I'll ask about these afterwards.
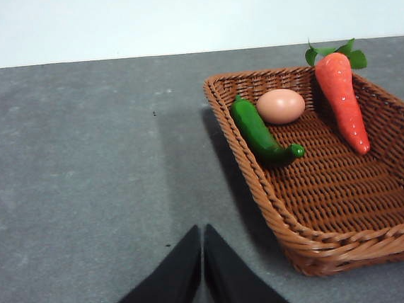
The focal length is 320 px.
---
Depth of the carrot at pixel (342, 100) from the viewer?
From the look of it, the carrot at pixel (342, 100) is 371 millimeters from the camera.
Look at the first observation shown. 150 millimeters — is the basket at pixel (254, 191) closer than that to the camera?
no
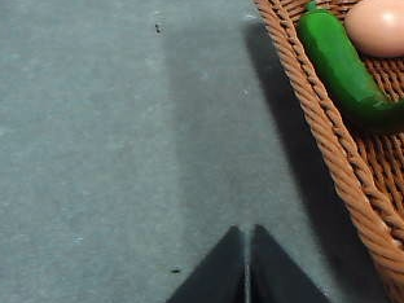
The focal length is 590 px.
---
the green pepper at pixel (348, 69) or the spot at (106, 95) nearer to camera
Comparing how far the green pepper at pixel (348, 69) and the spot at (106, 95) are from the camera, the nearer is the green pepper at pixel (348, 69).
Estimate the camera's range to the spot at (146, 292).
In this image, the depth of the spot at (146, 292) is roughly 266 millimeters.
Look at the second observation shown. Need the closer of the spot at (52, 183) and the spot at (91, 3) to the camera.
Of the spot at (52, 183) and the spot at (91, 3), the shallower in depth is the spot at (52, 183).
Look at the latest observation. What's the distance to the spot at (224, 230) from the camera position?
The spot at (224, 230) is at a depth of 292 millimeters.
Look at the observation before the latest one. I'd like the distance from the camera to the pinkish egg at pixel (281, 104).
Seen from the camera, the pinkish egg at pixel (281, 104) lies at a depth of 386 millimeters.
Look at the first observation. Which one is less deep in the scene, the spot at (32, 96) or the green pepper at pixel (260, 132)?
Between the spot at (32, 96) and the green pepper at pixel (260, 132), the one closer to the camera is the green pepper at pixel (260, 132).
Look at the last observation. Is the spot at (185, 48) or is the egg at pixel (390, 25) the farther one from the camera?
Between the egg at pixel (390, 25) and the spot at (185, 48), the one that lies farther from the camera is the spot at (185, 48).
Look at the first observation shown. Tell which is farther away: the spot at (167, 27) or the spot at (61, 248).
Out of the spot at (167, 27) and the spot at (61, 248), the one further from the camera is the spot at (167, 27).
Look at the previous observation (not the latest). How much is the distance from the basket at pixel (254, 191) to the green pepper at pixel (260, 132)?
The 3D distance between the basket at pixel (254, 191) and the green pepper at pixel (260, 132) comes to 126 millimeters.
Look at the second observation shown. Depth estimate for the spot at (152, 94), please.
The distance from the camera to the spot at (152, 94) comes out to 392 millimeters.
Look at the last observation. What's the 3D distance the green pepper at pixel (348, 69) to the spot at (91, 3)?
The real-world distance between the green pepper at pixel (348, 69) and the spot at (91, 3) is approximately 263 millimeters.
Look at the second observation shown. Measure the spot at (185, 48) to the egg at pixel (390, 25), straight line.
The vector from the spot at (185, 48) to the egg at pixel (390, 25) has a length of 152 millimeters.
